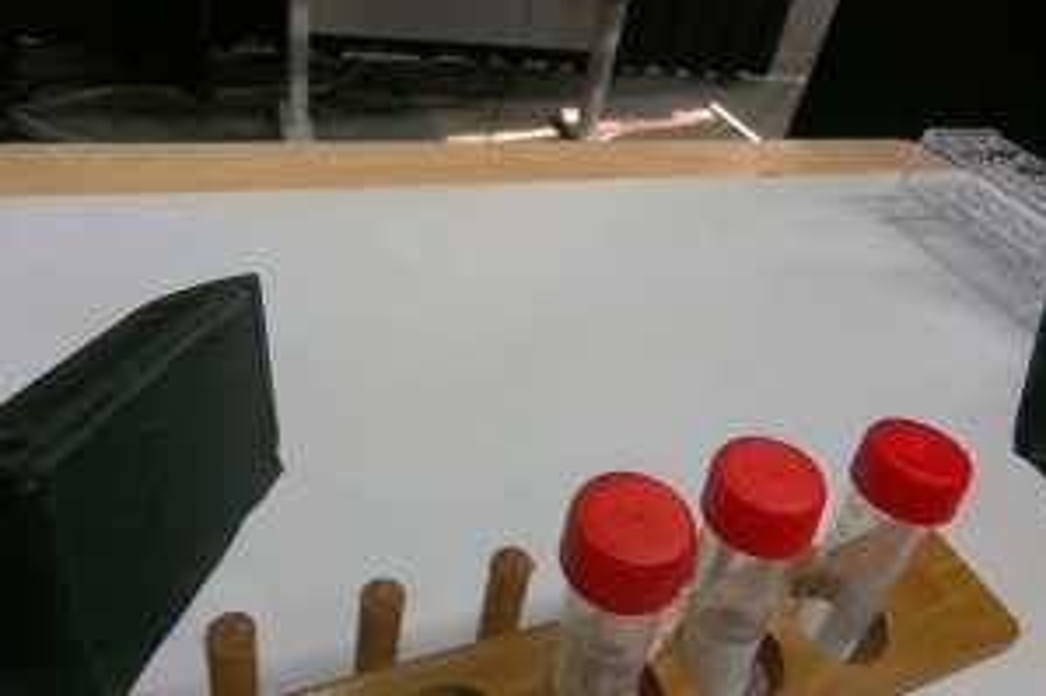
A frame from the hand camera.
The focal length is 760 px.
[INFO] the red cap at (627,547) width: 2 cm
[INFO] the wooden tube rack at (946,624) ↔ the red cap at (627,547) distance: 11 cm
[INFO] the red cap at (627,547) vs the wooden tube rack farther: the wooden tube rack
